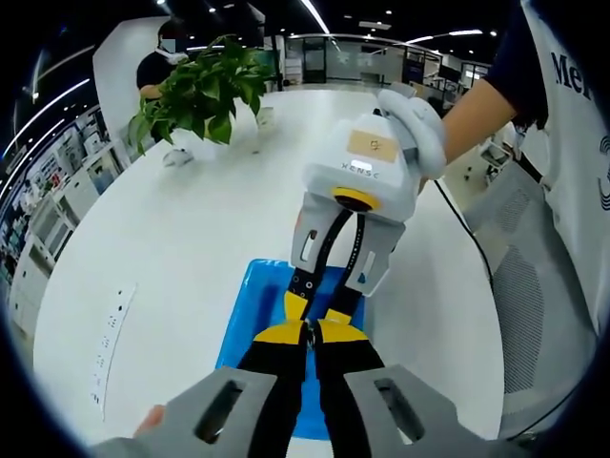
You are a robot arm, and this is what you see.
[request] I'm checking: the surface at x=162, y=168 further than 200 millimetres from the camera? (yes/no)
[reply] yes
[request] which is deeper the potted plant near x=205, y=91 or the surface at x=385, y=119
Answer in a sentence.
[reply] Between the potted plant near x=205, y=91 and the surface at x=385, y=119, the object deeper in the scene is the potted plant near x=205, y=91.
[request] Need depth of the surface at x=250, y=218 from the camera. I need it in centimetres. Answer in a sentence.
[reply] The z-distance from the camera to the surface at x=250, y=218 is 33.3 centimetres.
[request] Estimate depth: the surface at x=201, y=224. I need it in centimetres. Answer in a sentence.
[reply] From the viewpoint of this photo, the surface at x=201, y=224 is 32.7 centimetres away.
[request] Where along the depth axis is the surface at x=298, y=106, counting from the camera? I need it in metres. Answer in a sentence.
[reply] Looking through the camera, the surface at x=298, y=106 is about 0.883 metres away.
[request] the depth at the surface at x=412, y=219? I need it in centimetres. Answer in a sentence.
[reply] The distance between the lens and the surface at x=412, y=219 is 31.6 centimetres.
